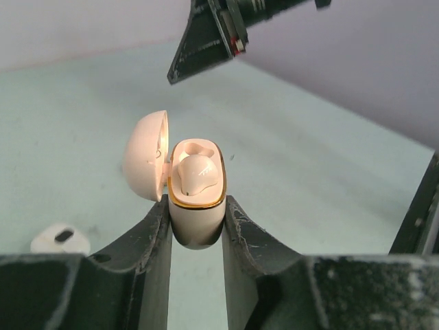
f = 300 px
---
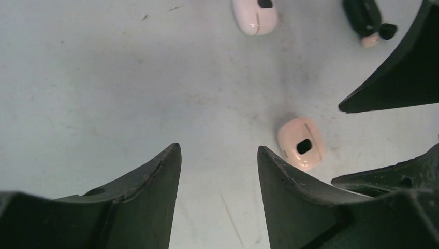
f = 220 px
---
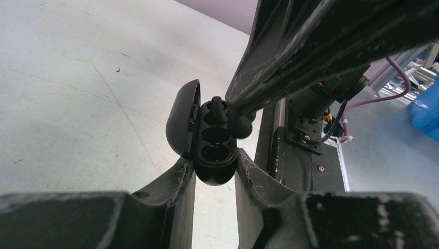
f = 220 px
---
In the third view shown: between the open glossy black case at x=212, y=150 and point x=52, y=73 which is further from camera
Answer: point x=52, y=73
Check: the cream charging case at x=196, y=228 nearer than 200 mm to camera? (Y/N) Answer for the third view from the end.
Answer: Y.
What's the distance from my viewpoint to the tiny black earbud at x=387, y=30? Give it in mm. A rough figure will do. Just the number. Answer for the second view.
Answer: 304
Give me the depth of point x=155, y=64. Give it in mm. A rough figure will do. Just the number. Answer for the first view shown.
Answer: 699
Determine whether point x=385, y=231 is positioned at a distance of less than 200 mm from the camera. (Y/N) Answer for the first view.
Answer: N.
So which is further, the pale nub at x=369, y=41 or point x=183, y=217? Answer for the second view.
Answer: pale nub at x=369, y=41
